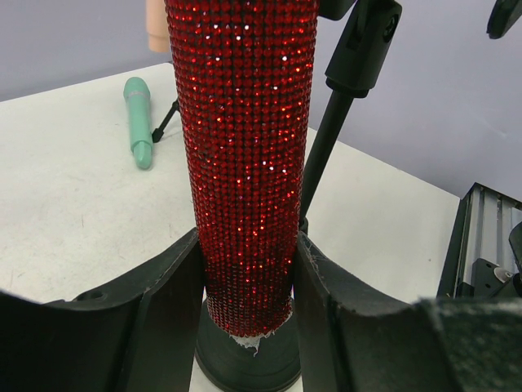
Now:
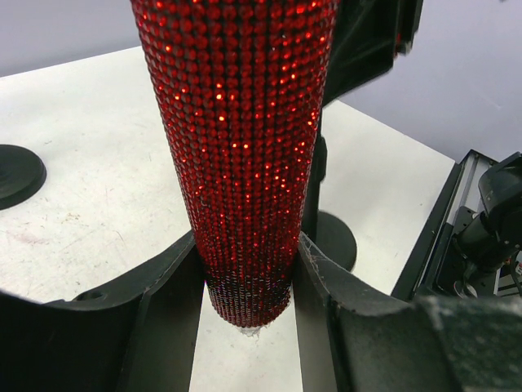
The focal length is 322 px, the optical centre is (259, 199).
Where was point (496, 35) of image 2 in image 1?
[494, 56]
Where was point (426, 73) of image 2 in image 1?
[418, 99]
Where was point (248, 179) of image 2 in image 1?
moved
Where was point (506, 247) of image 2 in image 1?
out of view
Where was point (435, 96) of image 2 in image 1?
[430, 125]
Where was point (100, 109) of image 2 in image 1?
[26, 160]
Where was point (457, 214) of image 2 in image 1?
[474, 270]
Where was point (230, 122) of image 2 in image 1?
moved
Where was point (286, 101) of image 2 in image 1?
moved
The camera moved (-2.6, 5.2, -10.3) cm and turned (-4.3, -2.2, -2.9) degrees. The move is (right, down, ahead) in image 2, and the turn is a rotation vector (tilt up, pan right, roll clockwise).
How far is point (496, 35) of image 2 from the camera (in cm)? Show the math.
In image 1: (494, 56)
Lens distortion: small
Corrected for the turn = (494, 56) rotated by (4.3, 2.2, 2.9) degrees = (531, 34)
Disparity in x = 531 - 496 = 35 px
Pixels from centre = 531 - 259 = 272 px
Depth = (focal length * move right - pixels from centre * move ahead) / disparity = (322 * (-2.6) - 272 * (-10.3)) / 35 = (-837.2 - (-2801.6)) / 35 = 1964.4 / 35 = 56.1 cm
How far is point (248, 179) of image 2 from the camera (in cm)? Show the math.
In image 1: it moved, so can't triangulate
Depth by eye ~ 7.5 cm
